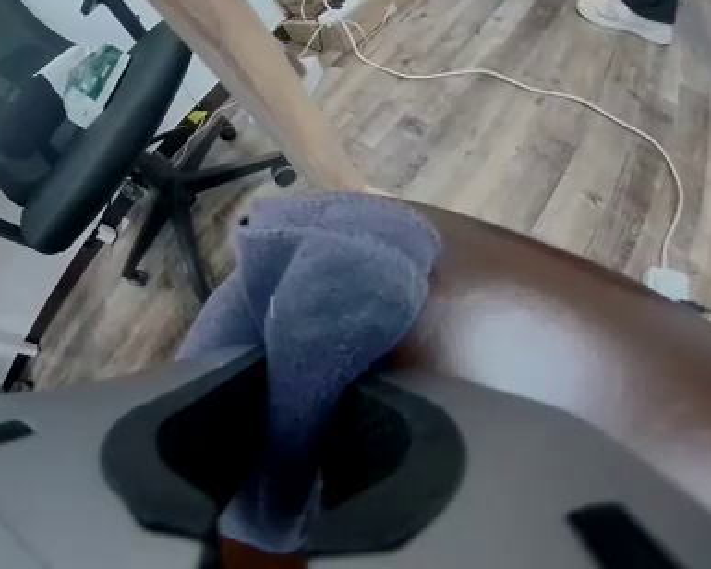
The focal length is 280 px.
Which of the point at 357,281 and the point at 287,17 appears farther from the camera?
the point at 287,17

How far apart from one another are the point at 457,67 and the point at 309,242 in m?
0.832

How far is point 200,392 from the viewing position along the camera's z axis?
0.228 ft

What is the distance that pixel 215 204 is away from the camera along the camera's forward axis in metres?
0.769

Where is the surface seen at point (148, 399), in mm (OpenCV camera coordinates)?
(-53, 34, 62)

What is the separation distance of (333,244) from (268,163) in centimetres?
63.8

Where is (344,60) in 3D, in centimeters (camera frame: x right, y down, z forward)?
(-0.6, -75.5, 76.3)

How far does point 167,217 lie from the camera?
2.279 ft

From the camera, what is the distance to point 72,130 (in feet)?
1.557

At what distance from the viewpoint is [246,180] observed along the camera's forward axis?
0.753 metres

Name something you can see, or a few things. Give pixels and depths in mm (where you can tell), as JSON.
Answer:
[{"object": "blue cloth", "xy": [337, 268], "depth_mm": 86}, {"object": "brown seat", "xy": [586, 353]}]

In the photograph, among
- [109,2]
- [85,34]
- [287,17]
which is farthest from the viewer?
[287,17]

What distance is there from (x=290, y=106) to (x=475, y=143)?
0.605 meters

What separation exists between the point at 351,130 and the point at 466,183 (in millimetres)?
340

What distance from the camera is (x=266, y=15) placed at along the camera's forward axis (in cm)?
76.6

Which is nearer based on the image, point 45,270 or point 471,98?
point 471,98

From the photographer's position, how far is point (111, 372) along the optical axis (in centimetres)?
75.0

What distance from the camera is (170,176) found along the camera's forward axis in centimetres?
59.8
